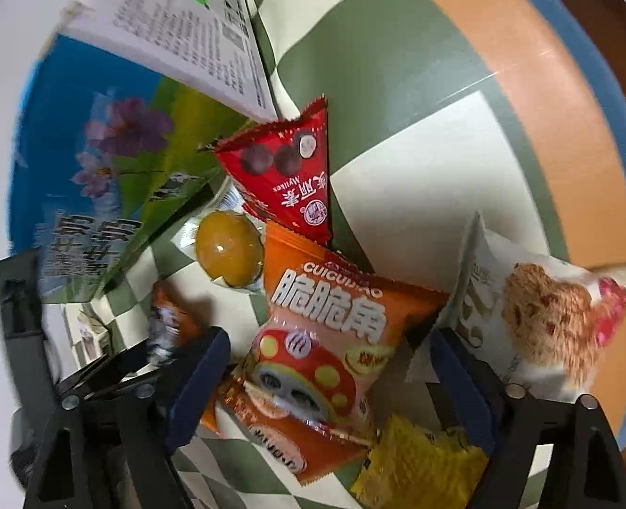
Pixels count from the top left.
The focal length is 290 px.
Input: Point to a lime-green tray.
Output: I'd need a view that shows the lime-green tray, and this one doesn't.
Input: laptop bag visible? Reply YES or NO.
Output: NO
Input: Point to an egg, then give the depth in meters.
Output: (230, 250), 0.147 m
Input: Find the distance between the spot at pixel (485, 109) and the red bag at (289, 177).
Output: about 0.080 m
